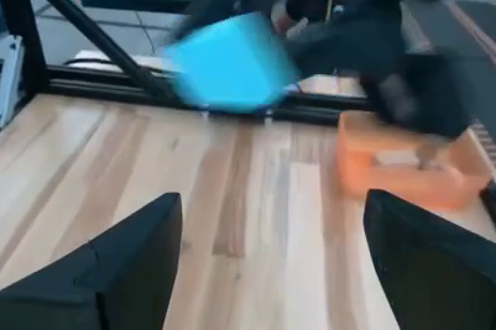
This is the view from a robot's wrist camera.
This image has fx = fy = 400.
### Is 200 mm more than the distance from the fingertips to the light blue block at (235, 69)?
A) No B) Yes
B)

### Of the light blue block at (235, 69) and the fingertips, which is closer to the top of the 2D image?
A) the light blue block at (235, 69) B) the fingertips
A)

